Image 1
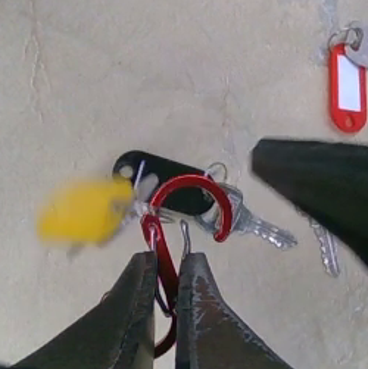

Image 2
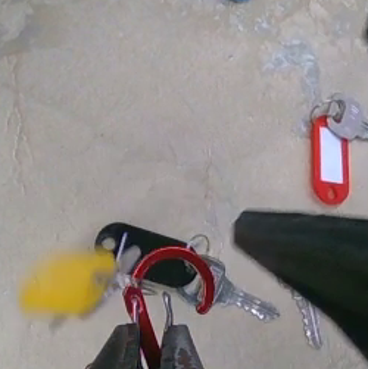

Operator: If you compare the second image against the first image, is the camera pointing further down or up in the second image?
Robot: Up
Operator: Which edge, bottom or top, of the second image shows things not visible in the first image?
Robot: Top
